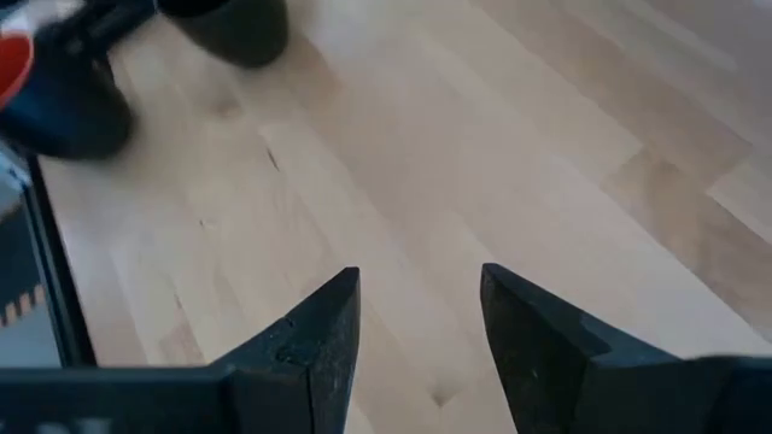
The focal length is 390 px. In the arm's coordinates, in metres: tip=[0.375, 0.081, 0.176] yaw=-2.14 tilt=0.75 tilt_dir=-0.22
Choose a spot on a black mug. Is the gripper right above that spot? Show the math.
Black mug: at (65, 113)
Going straight down, the gripper lands at: (481, 326)
Error right in the image ≈ -0.352 m
Error up in the image ≈ 0.189 m
Image right, in the arm's axes = (cos(yaw), sin(yaw)) = (cos(-2.14), sin(-2.14)) = (-0.539, -0.842)
Image up, in the arm's axes = (-sin(yaw), cos(yaw)) = (0.842, -0.539)
Move = error right × image right + error up × image up = -0.352 × (-0.539, -0.842) + 0.189 × (0.842, -0.539) = (0.349, 0.195) m
Goal = tip + move = (0.375, 0.081) + (0.349, 0.195) = (0.724, 0.276) m
Distance to move = √(0.349² + 0.195²) = 0.400 m
Lined up (within 0.02 m)? 0.400 ≥ 0.02, so no
